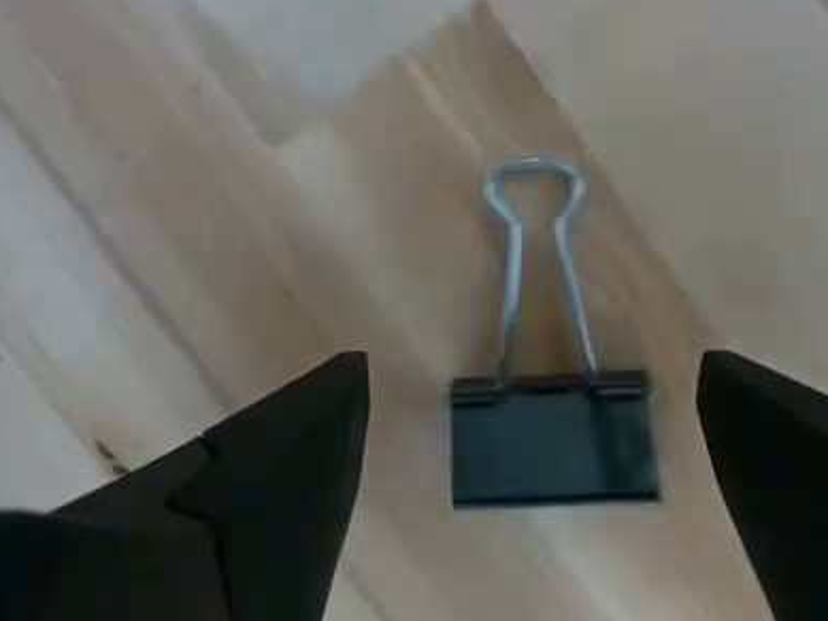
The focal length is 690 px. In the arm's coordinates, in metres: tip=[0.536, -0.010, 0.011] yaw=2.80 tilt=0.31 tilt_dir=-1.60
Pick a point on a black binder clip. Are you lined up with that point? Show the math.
Black binder clip: at (554, 439)
Going straight down, the gripper lands at: (539, 379)
Error right in the image ≈ 0.002 m
Error up in the image ≈ -0.010 m
Image right, in the arm's axes = (cos(yaw), sin(yaw)) = (cos(2.80), sin(2.80)) = (-0.942, 0.335)
Image up, in the arm's axes = (-sin(yaw), cos(yaw)) = (-0.335, -0.942)
Move = error right · image right + error up · image up = 0.002 · (-0.942, 0.335) + (-0.010) · (-0.335, -0.942) = (0.001, 0.010) m
New position = tip + move = (0.536, -0.010) + (0.001, 0.010) = (0.537, 0.000) m
Length of the move = √(0.001² + 0.010²) = 0.010 m
Lined up (within 0.02 m)? 0.010 < 0.02, so yes
